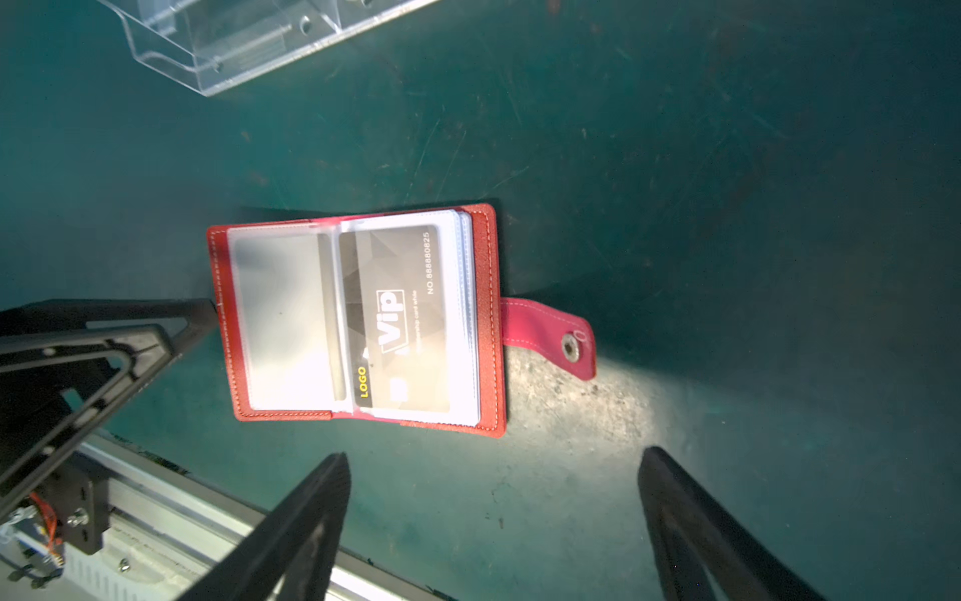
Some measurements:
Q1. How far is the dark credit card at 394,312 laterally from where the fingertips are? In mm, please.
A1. left by 44 millimetres

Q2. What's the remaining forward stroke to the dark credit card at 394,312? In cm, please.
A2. 8.6 centimetres

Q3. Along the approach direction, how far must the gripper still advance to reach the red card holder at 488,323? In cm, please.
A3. 7.4 centimetres

